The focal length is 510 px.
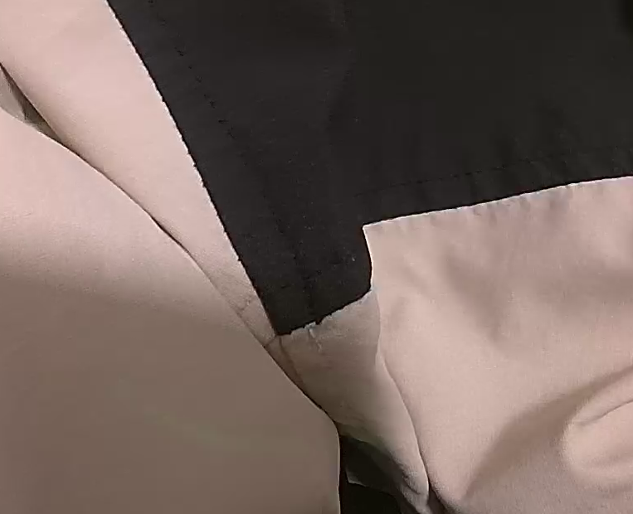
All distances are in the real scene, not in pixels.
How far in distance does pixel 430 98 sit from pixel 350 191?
0.088 feet

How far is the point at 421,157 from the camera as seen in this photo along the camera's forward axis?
10.2 centimetres

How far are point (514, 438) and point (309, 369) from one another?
51 millimetres

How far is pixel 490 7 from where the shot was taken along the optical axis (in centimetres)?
10.1

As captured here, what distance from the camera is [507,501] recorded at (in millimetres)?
99

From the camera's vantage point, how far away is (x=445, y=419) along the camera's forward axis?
0.102m

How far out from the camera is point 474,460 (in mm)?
102

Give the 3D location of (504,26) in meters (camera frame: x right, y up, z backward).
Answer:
(0.042, 0.053, -0.101)

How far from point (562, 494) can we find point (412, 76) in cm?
9.7

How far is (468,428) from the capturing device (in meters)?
0.103

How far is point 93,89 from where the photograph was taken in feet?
0.257

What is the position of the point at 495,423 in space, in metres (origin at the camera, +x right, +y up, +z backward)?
(0.040, -0.035, -0.104)

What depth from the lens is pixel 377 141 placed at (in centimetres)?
10.1

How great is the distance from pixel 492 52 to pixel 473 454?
0.087 meters

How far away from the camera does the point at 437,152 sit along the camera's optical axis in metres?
0.102

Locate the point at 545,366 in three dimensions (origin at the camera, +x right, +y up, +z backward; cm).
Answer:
(5.3, -2.3, -10.7)
